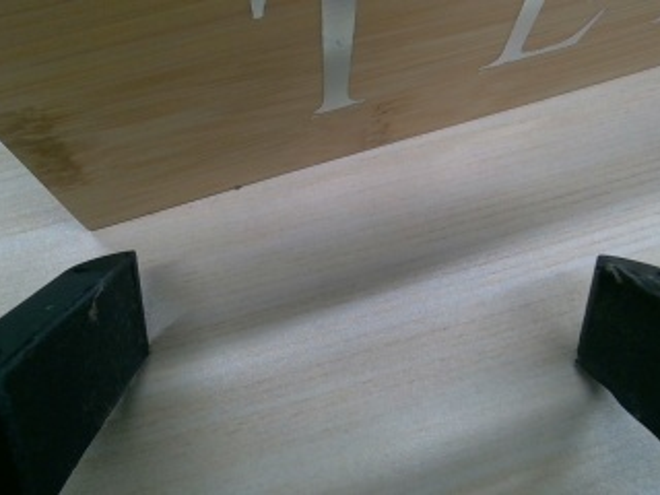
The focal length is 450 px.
Query: Depth check: which is nearer the camera, the brown wooden tea box at pixel x=194, y=93 or the spot at pixel x=493, y=269? Answer in a sentence.
Result: The brown wooden tea box at pixel x=194, y=93 is nearer.
Query: Is the spot at pixel x=19, y=38 nearer than 1 in to the camera or not?
Result: No
Query: closer to camera: the spot at pixel x=390, y=225 or the spot at pixel x=186, y=46? Tell me briefly.
Result: the spot at pixel x=186, y=46
Query: How far into the scene is the spot at pixel x=161, y=196, counting from the camera? Answer in a sentence.
Result: I'd estimate 4.2 in.
